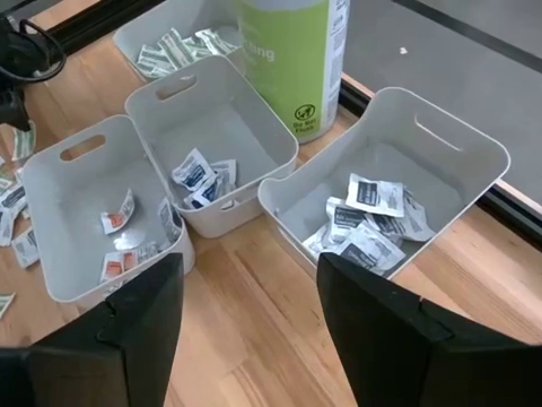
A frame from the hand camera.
how much do we shift the wrist sideways to center the fingers on the grey plastic bin at [409, 145]
(Unit: millimeters)
Answer: 197 mm to the right
How far must the jaws travel forward to reach the level of the grey plastic bin at [409, 145] in millimeters?
Answer: about 303 mm
